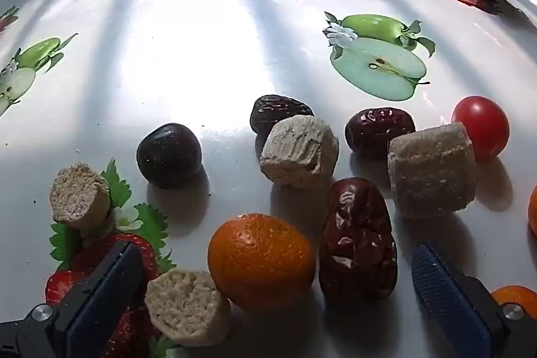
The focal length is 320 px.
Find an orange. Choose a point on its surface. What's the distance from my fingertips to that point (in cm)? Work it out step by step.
Where the fingertips would meet: pixel (277, 232), depth: about 13.1 cm
Orange: pixel (260, 262), depth: about 8.4 cm
Ahead = object depth - fingertip depth = 8.4 - 13.1 = -4.7 cm
Right of the fingertips: about -0.5 cm
Down from the fingertips: about -0.4 cm
Total distance = sqrt(ahead^2 + right^2 + down^2) = sqrt((-4.7)^2 + (-0.5)^2 + (-0.4)^2) = 4.7 cm
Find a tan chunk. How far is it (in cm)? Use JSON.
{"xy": [79, 196], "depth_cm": 10.8}
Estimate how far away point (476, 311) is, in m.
0.06
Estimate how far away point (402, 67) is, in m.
0.18
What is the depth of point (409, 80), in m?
0.17
